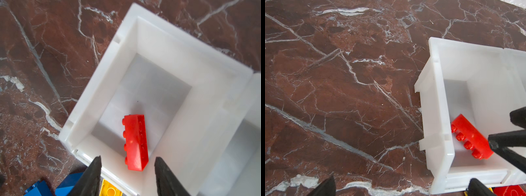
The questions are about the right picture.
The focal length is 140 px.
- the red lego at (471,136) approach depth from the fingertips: 95 mm
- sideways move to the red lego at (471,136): right by 101 mm
